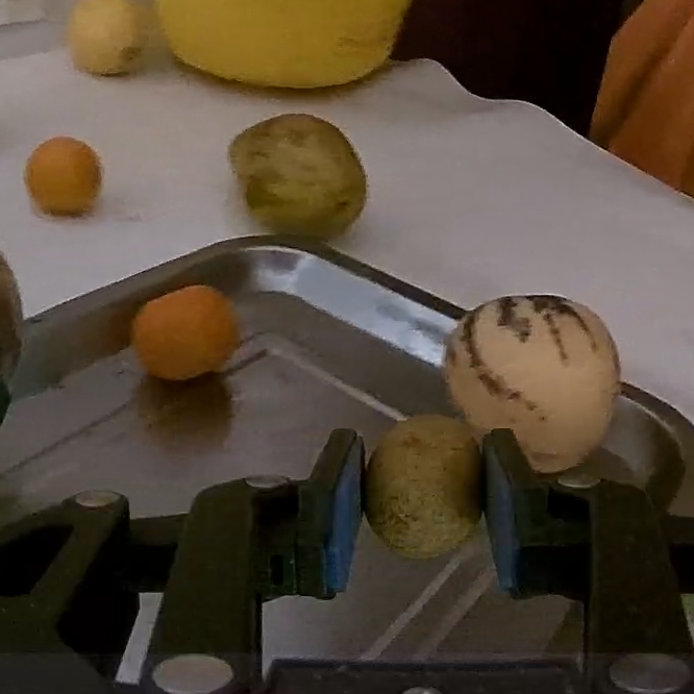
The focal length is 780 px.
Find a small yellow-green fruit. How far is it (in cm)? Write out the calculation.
Position in the image: (422, 488)
Edges: (422, 416), (422, 558)
Size in the image = 558 - 416 = 142 px
Physical size ~ 2.5 cm
Distance = focal length * physical size / size in the image = 780 * 2.5 / 142 = 13.7 cm
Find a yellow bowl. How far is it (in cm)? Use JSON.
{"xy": [243, 13], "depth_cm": 44.0}
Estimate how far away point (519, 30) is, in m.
0.756
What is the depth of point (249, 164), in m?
0.322
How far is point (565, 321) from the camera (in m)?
0.221
